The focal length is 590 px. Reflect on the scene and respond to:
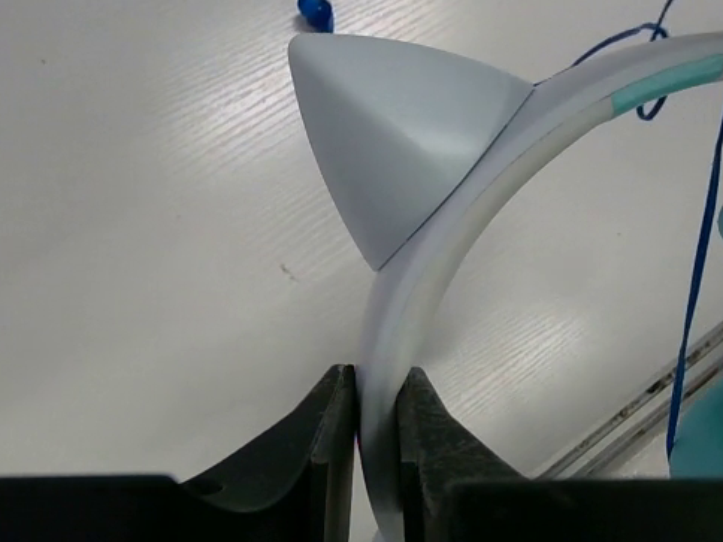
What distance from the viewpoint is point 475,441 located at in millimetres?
92

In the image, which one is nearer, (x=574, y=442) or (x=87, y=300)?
(x=87, y=300)

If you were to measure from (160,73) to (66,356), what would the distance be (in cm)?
15.6

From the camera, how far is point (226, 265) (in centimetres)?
32.6

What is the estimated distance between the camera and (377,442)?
12.0 centimetres

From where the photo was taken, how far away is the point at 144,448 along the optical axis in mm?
315

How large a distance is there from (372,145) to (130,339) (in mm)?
245

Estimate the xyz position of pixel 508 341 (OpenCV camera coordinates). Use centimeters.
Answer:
(9.1, 4.4, 35.5)

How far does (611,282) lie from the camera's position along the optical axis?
0.369 m

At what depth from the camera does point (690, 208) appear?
38.1 centimetres

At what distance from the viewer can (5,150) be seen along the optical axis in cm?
30.8

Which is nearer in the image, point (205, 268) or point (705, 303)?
point (205, 268)

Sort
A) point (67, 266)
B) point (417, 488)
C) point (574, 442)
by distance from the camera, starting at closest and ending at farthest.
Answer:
point (417, 488) < point (67, 266) < point (574, 442)

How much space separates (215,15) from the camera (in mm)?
330

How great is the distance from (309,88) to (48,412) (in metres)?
0.264

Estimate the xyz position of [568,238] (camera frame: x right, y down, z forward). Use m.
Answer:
(0.131, -0.021, 0.364)

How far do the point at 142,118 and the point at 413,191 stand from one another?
0.827ft

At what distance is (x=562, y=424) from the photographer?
360mm

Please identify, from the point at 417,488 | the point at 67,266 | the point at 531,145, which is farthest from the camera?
the point at 67,266

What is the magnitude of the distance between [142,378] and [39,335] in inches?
2.16

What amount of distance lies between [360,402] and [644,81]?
0.082 m

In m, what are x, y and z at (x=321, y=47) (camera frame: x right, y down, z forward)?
(-0.008, -0.044, 0.118)
